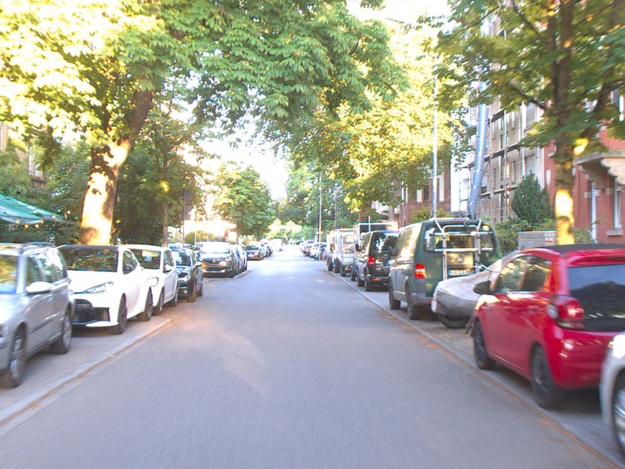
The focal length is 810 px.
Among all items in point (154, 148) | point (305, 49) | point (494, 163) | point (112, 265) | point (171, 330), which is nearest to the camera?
point (171, 330)

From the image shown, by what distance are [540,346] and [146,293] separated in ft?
32.7

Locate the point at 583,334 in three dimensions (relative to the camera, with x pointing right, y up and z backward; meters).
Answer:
(2.40, -0.84, -7.18)

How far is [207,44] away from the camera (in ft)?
58.7

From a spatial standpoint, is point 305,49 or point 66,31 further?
point 305,49

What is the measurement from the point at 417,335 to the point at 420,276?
8.74 ft

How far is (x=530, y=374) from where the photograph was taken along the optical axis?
8081 mm

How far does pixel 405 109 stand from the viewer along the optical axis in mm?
37768

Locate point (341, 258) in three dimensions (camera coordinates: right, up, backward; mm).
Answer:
(1424, -1128, -40107)

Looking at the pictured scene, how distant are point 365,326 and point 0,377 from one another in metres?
8.01

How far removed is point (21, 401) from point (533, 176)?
2974cm

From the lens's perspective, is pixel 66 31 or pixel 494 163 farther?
pixel 494 163

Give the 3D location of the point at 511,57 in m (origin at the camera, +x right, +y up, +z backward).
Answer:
(3.66, 3.11, -14.90)

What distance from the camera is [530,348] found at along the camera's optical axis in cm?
792

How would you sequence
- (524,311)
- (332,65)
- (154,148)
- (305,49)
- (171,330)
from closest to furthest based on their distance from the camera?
(524,311) < (171,330) < (305,49) < (332,65) < (154,148)

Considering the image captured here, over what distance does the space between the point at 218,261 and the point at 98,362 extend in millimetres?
26710

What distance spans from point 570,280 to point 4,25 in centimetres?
1118

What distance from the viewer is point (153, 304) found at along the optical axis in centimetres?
1683

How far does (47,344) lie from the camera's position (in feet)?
32.6

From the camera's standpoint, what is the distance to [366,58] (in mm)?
20656

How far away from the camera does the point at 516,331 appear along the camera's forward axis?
8.41m

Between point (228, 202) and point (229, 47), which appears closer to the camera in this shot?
point (229, 47)

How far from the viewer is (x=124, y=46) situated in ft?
50.3
